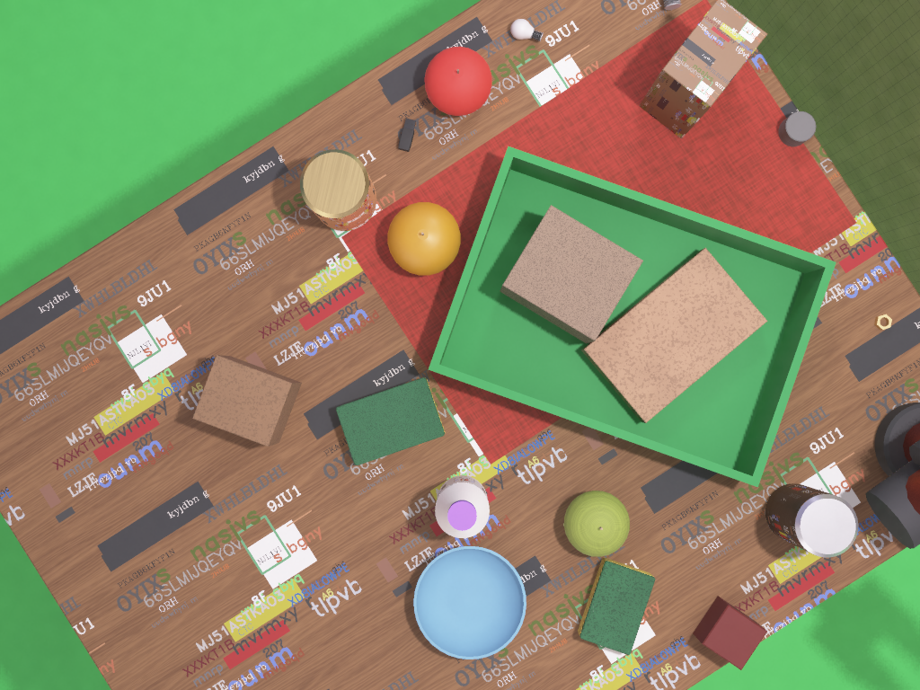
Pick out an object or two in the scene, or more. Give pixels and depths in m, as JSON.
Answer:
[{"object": "bottle", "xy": [462, 507], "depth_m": 1.122}, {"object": "bulb", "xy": [525, 30], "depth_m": 1.258}]

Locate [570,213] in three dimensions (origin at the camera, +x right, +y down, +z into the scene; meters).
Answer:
(0.128, -0.153, 1.269)

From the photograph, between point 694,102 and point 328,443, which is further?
point 328,443

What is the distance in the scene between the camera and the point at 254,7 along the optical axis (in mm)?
1975

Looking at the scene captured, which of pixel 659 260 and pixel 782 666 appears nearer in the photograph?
pixel 659 260

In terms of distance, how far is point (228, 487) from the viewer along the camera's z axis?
126.4cm

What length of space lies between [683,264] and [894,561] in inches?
38.46

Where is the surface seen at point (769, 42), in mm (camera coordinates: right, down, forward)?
(513, -501, 1815)

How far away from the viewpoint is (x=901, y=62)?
1477 millimetres

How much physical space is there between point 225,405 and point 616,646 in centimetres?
51.1

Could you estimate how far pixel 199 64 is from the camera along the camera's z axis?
1.972 metres

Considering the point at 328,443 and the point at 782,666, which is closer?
the point at 328,443

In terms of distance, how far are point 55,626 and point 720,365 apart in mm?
1315

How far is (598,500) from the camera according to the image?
120.6 cm

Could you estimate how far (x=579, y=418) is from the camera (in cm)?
119.0

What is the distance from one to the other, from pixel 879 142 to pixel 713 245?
22.19 inches

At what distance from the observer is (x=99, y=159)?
1968mm

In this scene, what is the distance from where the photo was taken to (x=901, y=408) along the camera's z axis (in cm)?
124.5
